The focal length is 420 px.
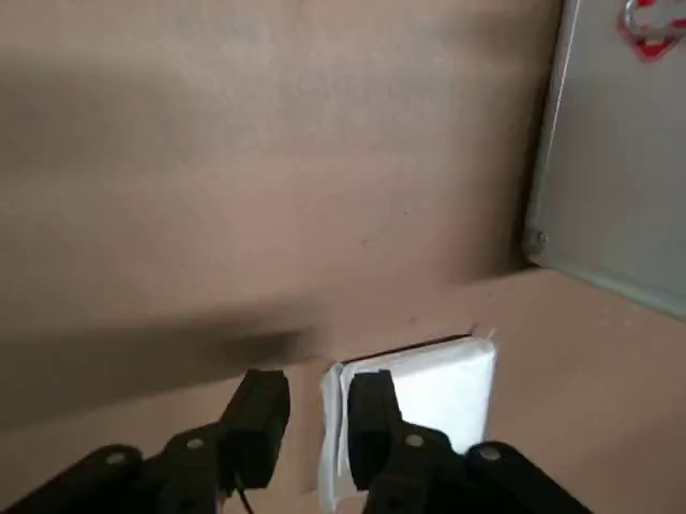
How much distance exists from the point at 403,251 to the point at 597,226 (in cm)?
9.7

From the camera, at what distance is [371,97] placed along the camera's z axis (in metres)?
0.182

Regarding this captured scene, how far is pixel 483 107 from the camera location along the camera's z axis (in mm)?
210

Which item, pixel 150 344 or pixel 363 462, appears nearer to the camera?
pixel 363 462

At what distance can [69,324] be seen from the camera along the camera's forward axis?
0.157m

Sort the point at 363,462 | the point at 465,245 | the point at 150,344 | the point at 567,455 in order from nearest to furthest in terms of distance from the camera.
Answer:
the point at 363,462
the point at 150,344
the point at 465,245
the point at 567,455

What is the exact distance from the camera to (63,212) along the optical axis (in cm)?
14.5

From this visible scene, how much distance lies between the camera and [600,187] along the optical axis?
200mm

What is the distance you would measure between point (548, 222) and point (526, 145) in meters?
0.045

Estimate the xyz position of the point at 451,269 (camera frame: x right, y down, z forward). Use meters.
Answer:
(0.060, 0.005, 0.237)

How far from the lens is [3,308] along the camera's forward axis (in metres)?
0.146

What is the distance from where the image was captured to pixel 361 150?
0.188 m

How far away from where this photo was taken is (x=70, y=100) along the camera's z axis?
13.6cm

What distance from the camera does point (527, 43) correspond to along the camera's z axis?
0.210 metres

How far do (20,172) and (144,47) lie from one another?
5.9cm

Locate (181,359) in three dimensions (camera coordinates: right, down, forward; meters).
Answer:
(-0.072, 0.043, 0.182)

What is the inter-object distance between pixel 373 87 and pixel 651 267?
149 mm

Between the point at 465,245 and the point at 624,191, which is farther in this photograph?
the point at 465,245

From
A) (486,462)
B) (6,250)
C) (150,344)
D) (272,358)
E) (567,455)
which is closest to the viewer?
(486,462)

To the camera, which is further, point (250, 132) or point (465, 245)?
point (465, 245)

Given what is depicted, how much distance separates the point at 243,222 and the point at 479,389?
6.74 inches

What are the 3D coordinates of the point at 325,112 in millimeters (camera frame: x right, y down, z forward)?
(-9, -63, 175)

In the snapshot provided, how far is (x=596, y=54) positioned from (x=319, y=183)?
143 millimetres
